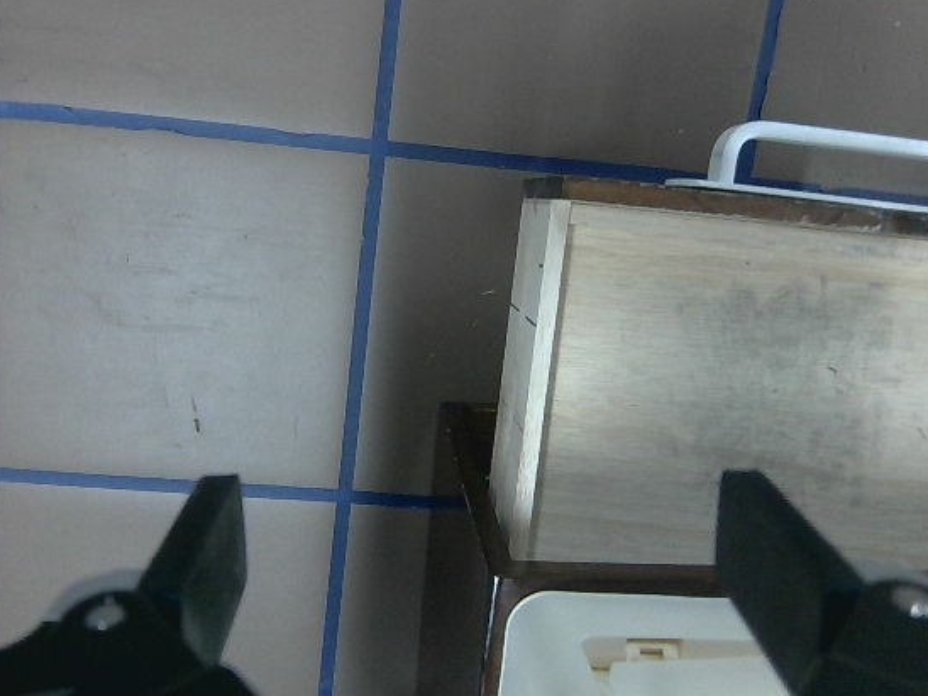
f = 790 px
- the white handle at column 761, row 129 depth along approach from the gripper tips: 9 in
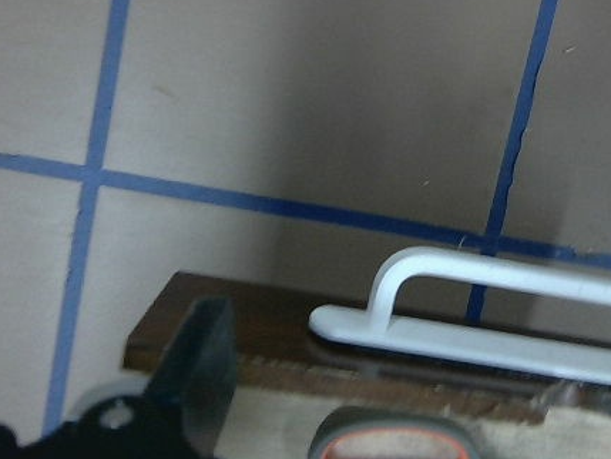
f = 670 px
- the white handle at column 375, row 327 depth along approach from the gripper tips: 3 in
